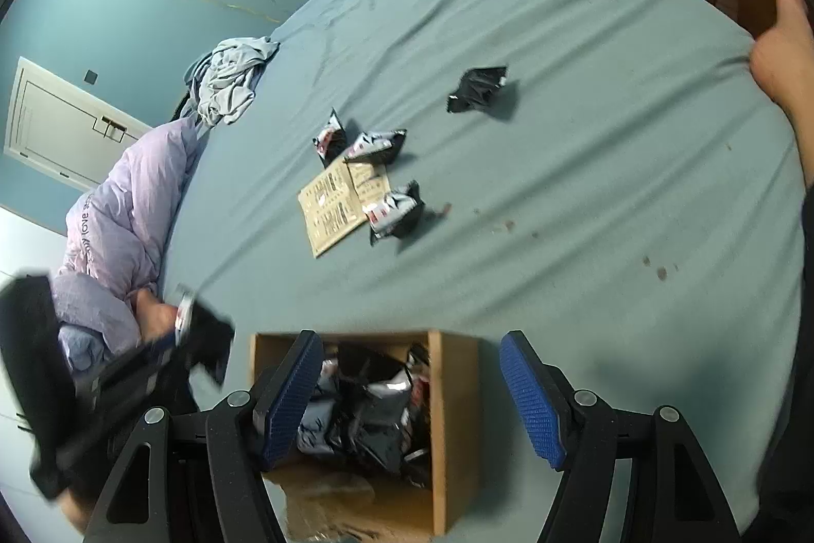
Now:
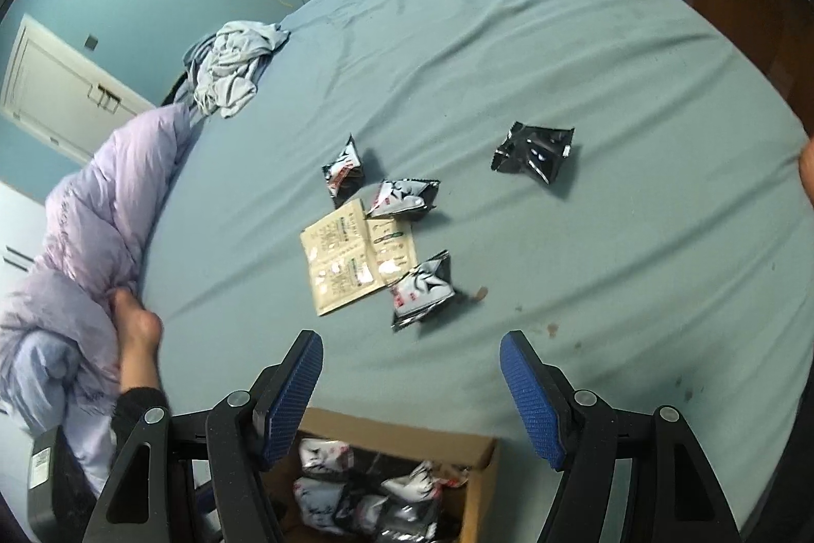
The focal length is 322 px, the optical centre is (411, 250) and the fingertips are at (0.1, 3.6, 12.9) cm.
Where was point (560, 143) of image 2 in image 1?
[496, 77]
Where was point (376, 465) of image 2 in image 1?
[363, 371]
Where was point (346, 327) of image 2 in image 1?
[338, 261]
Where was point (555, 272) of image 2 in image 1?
[506, 178]
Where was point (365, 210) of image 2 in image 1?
[346, 160]
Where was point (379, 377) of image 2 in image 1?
[366, 299]
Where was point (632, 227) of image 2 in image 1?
[570, 131]
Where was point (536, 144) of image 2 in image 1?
[476, 80]
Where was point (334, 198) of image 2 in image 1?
[323, 160]
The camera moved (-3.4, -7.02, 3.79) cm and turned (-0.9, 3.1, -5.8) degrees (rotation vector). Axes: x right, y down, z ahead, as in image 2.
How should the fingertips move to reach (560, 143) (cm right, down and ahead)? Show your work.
Match in image 1: (496, 77)
Lens distortion: noticeable, but triangulation still works here
Without the rotation = (496, 77) rotated by (0.9, -3.1, 5.8) degrees = (495, 82)
Disparity in x = 495 - 560 = -65 px
Pixels from centre = 495 - 411 = 84 px
Depth = (focal length · move right - pixels from centre · move ahead) / disparity = (322 · (-3.4) - 84 · 3.79) / (-65) = (-1094.8 - 318.36) / (-65) = -1413.16 / (-65) = 21.7 cm
Right of the camera ≈ 11.4 cm
Down from the camera ≈ -8.1 cm
From the fingertips = (right, down, depth) - fingertips = (11.4, -8.1, 21.7) - (0.1, 3.6, 12.9) = (11.3, -11.7, 8.8) cm
Is that point where the fingertips would close? no
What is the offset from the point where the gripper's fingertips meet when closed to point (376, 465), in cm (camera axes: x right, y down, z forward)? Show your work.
Match in image 1: (363, 371)
Lens distortion: too large to triangulate
Depth by eye ≈ 19.4 cm
Right of the camera ≈ -2.5 cm
Down from the camera ≈ 15.6 cm
From the fingertips = (right, down, depth) - fingertips = (-2.5, 15.6, 19.4) - (0.1, 3.6, 12.9) = (-2.6, 12.0, 6.5) cm
Is that point where the fingertips would close? no
